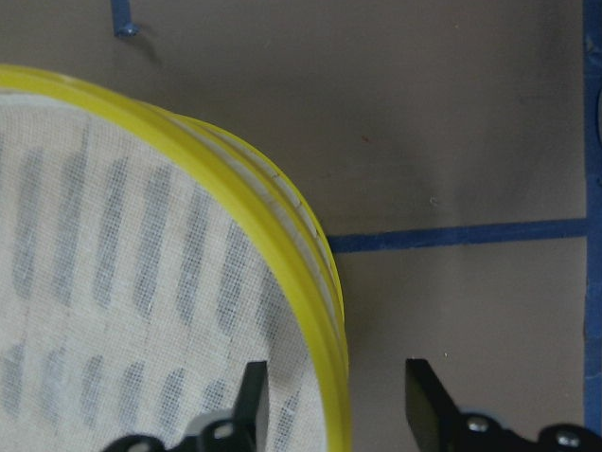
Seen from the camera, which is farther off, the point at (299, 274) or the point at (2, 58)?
the point at (2, 58)
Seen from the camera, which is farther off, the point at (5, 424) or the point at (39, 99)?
the point at (5, 424)
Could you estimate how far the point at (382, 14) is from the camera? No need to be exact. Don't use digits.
twenty-three centimetres
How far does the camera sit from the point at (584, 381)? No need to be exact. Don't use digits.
twenty-four centimetres
